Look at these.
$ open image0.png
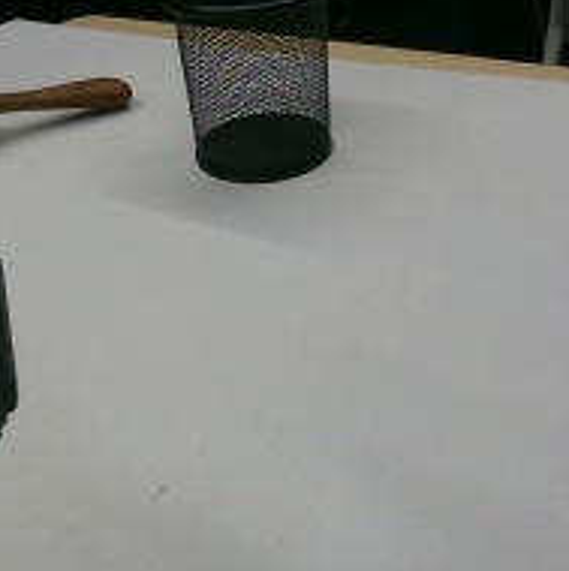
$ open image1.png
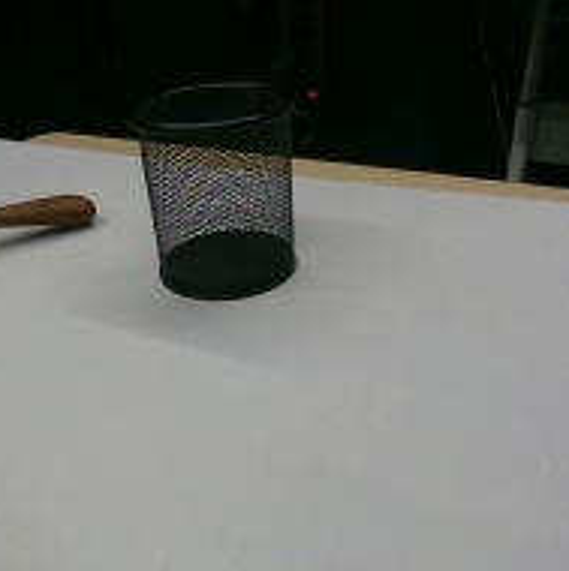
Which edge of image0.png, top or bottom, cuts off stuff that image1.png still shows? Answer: Top
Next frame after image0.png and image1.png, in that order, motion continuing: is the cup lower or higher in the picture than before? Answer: Lower
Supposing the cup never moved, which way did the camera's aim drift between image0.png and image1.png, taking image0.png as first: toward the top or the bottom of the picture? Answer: The top
